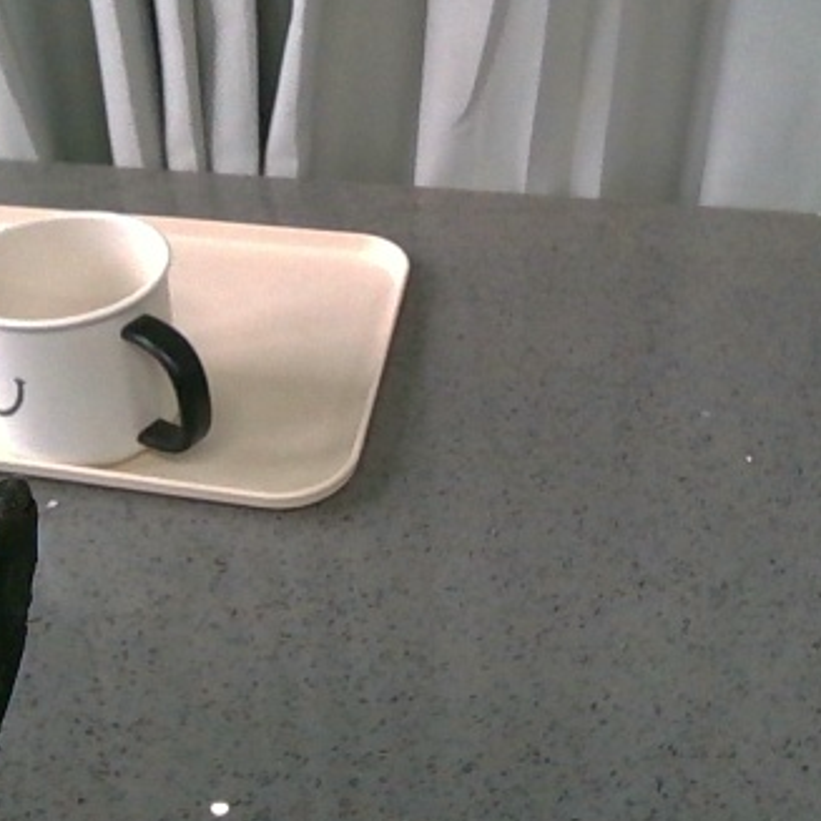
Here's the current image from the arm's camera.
Of the gripper's left or right sides in the wrist camera view, which one lacks the handle?
right

Would turning the camera right swing it away from or toward the mug?
away from

